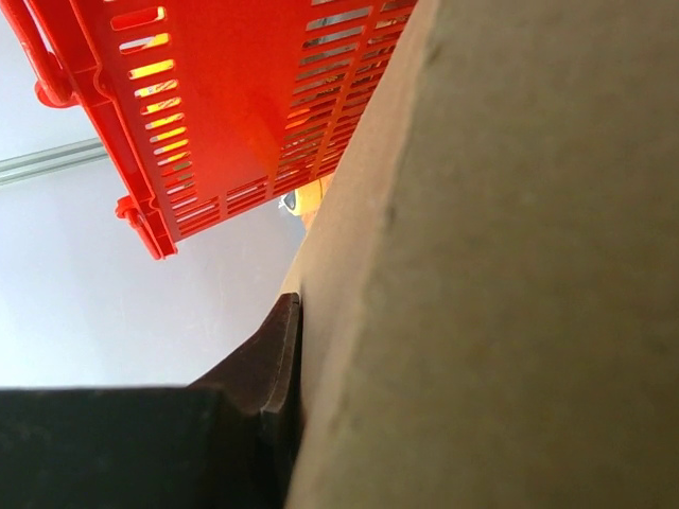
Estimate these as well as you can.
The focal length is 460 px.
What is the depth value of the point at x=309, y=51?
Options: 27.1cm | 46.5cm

27.1cm

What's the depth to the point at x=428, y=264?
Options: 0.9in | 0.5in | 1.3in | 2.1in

2.1in

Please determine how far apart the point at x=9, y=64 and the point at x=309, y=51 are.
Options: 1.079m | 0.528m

0.528m

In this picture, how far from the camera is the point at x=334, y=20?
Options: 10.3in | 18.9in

10.3in

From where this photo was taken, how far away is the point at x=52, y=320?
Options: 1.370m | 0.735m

0.735m

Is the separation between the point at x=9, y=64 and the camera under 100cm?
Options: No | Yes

Yes

